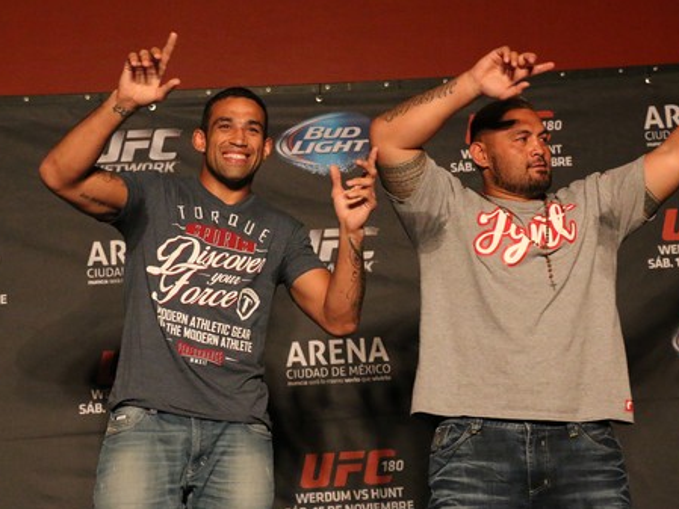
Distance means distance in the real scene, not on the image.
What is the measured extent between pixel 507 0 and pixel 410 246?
0.97 meters

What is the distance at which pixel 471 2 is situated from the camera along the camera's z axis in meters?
3.74

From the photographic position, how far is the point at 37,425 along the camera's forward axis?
3331 mm

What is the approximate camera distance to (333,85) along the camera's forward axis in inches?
141

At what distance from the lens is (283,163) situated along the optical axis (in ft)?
11.6

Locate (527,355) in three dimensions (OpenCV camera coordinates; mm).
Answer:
(419, 227, 2362)

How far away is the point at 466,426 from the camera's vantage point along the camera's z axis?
2338 millimetres

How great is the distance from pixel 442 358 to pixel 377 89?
1.45m

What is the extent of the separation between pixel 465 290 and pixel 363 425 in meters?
1.11

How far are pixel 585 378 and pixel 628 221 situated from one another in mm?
441

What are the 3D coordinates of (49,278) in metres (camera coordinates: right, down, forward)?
(-0.95, 0.08, 3.42)

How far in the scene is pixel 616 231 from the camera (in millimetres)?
2582

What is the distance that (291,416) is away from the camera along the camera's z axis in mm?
3415

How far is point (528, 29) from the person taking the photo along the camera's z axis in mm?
3743

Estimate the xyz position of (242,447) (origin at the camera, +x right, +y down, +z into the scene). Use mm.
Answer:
(-221, 442, 2405)

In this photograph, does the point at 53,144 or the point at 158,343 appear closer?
the point at 158,343

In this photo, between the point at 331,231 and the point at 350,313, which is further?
the point at 331,231

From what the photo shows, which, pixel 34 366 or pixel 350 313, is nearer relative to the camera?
pixel 350 313

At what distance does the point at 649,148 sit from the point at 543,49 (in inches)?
20.0

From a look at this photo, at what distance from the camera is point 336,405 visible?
3.43 metres

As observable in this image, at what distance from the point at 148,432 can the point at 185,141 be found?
1422 millimetres
